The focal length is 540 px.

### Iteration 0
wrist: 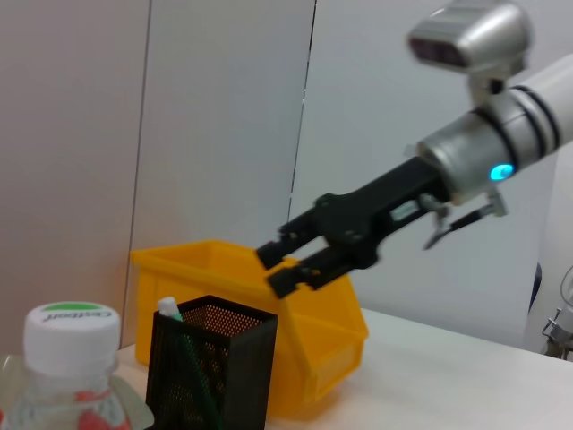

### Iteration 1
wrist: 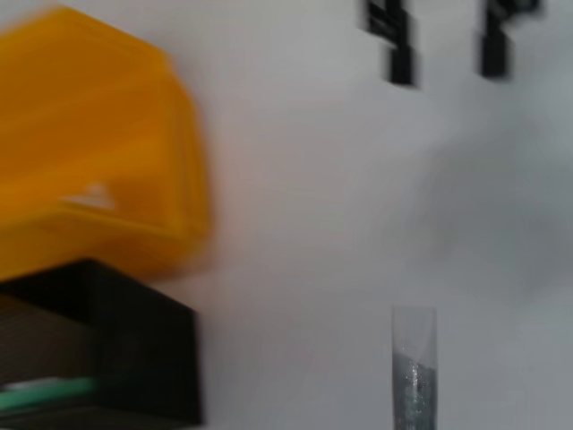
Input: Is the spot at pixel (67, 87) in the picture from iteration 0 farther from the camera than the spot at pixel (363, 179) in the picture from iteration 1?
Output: Yep
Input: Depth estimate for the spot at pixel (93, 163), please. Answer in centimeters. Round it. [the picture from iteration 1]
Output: 44
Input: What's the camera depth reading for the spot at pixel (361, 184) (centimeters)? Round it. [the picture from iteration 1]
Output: 36
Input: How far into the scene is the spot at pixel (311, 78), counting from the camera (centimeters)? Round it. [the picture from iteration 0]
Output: 93
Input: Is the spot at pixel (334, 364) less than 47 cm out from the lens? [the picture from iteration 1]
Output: Yep
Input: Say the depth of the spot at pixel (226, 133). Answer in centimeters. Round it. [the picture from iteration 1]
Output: 41
